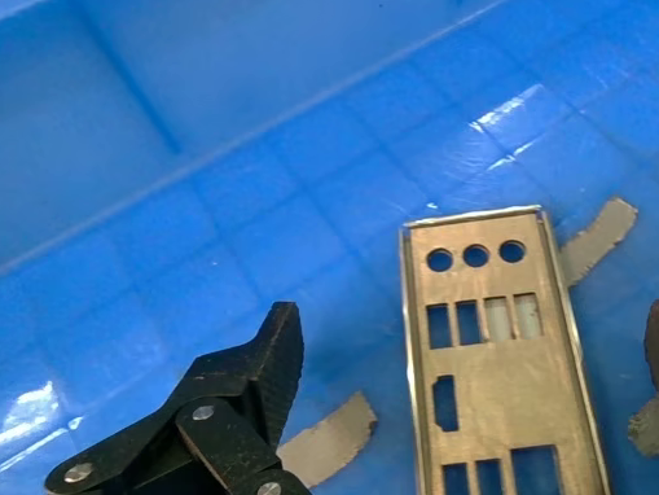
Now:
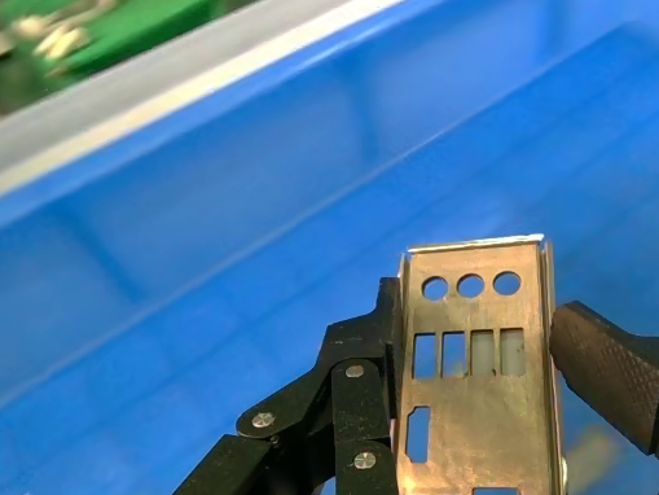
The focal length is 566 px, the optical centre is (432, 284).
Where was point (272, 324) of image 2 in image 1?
[337, 187]
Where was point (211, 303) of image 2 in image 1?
[267, 162]
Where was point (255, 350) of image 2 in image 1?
[317, 216]
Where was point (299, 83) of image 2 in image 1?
out of view
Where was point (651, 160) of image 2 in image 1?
out of view
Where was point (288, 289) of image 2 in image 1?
[356, 149]
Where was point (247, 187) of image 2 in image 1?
[312, 15]
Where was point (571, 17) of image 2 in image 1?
out of view
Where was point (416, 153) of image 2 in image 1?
out of view
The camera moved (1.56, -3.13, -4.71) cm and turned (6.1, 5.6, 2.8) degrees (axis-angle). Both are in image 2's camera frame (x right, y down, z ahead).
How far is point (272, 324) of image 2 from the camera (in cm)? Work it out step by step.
Match in image 1: (337, 187)
Lens distortion: small
Without the rotation = (337, 187) rotated by (-6.1, -5.6, -2.8) degrees = (277, 253)
Disparity in y = 253 - 324 = -71 px
Pixels from centre = 253 - 284 = -31 px
Depth = (focal length · move down - pixels from centre · move ahead) / disparity = (566 · (-3.13) - (-31) · (-4.71)) / (-71) = (-1771.58 - 146.01) / (-71) = -1917.59 / (-71) = 27.0 cm
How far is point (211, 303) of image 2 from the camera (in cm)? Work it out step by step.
Match in image 1: (267, 162)
Lens distortion: small
Without the rotation = (267, 162) rotated by (-6.1, -5.6, -2.8) degrees = (204, 230)
Disparity in y = 230 - 303 = -73 px
Pixels from centre = 230 - 284 = -54 px
Depth = (focal length · move down - pixels from centre · move ahead) / disparity = (566 · (-3.13) - (-54) · (-4.71)) / (-73) = (-1771.58 - 254.34) / (-73) = -2025.92 / (-73) = 27.8 cm
